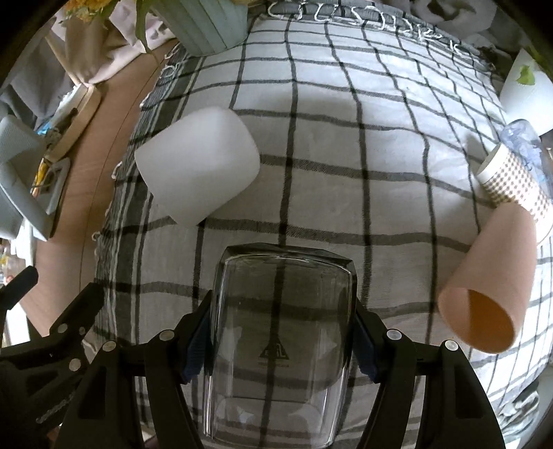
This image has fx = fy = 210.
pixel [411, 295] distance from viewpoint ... 13.1 cm
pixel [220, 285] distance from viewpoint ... 8.3 cm
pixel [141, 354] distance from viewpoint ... 6.1 cm
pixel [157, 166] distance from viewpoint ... 10.0 cm
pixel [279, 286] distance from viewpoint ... 8.2 cm
